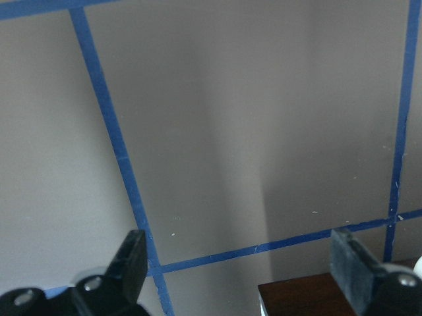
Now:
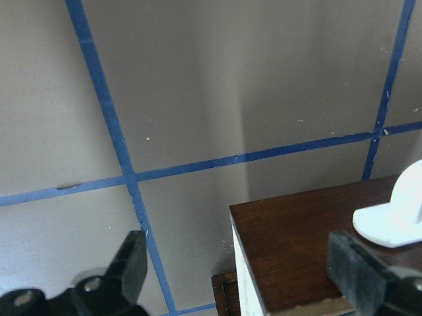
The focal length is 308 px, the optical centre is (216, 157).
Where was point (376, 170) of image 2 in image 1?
[397, 254]
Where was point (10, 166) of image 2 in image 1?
[50, 263]
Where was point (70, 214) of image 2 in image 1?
hidden
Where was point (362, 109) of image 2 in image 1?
[373, 199]
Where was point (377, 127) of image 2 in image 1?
[391, 214]
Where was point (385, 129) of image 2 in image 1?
[399, 215]
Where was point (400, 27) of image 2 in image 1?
[399, 128]
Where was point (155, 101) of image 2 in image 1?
[180, 202]
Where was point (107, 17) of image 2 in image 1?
[141, 138]
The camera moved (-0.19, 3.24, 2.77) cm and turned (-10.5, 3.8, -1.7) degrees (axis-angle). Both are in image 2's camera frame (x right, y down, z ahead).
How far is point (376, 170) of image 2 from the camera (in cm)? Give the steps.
Same point in image 1: (397, 254)
Lens distortion: small
Without the rotation = (397, 254) rotated by (10.5, -3.8, 1.7) degrees = (362, 197)
Parallax in y = 197 - 170 = 27 px
Pixels from centre = 197 - 157 = 40 px
Depth = (focal length * move down - pixels from centre * move ahead) / parallax = (308 * 3.24 - 40 * 2.77) / 27 = (997.92 - 110.8) / 27 = 887.12 / 27 = 32.9 cm
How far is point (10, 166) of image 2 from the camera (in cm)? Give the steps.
Same point in image 1: (50, 263)
Lens distortion: small
Without the rotation = (50, 263) rotated by (10.5, -3.8, 1.7) degrees = (28, 201)
Parallax in y = 201 - 166 = 35 px
Pixels from centre = 201 - 157 = 44 px
Depth = (focal length * move down - pixels from centre * move ahead) / parallax = (308 * 3.24 - 44 * 2.77) / 35 = (997.92 - 121.88) / 35 = 876.04 / 35 = 25.0 cm
